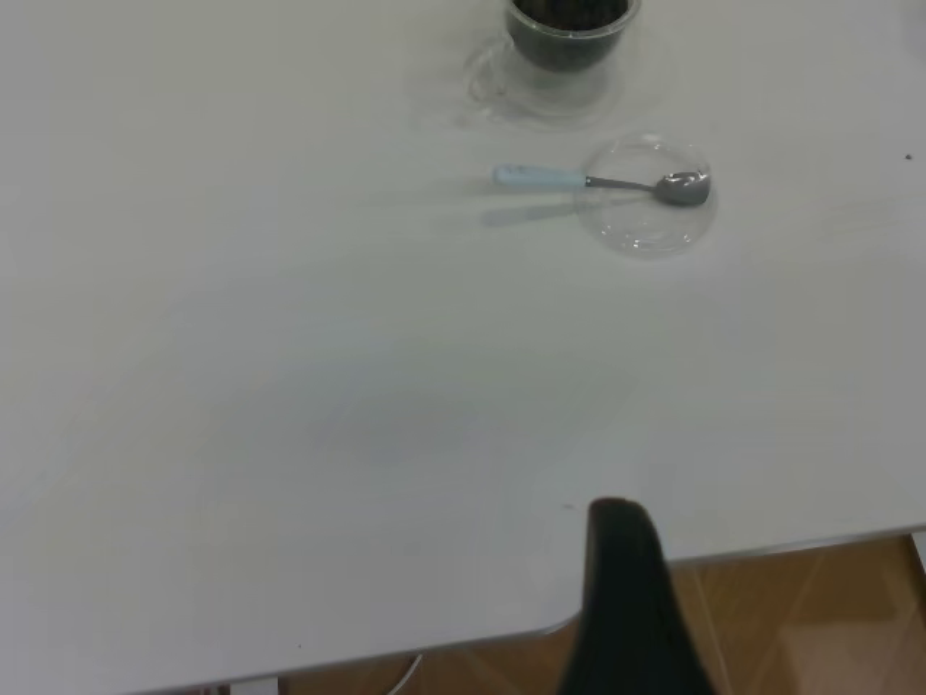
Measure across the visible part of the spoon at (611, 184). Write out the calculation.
True size: about 13.3 cm
Endpoints: (495, 181), (709, 188)
Apparent size = sqrt((709 - 495)^2 + (188 - 181)^2) = 214 px
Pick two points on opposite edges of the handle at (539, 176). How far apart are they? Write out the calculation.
True size: about 5.8 cm
Endpoints: (493, 174), (584, 178)
Apparent size = sqrt((584 - 493)^2 + (178 - 174)^2) = 91 px
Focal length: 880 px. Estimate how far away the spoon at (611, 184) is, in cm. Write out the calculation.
Depth = focal length * true size / apparent size = 880 * 13.3 / 214 = 54.7 cm
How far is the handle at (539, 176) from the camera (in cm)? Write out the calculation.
Depth = focal length * true size / apparent size = 880 * 5.8 / 91 = 56.1 cm
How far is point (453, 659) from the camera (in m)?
1.14
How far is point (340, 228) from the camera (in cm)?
53.9
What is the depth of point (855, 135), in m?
0.59
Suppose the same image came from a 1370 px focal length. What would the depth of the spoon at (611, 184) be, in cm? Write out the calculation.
Depth = focal length * true size / apparent size = 1370 * 13.3 / 214 = 85.1 cm
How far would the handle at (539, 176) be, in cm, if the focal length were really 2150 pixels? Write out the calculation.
Depth = focal length * true size / apparent size = 2150 * 5.8 / 91 = 137.0 cm
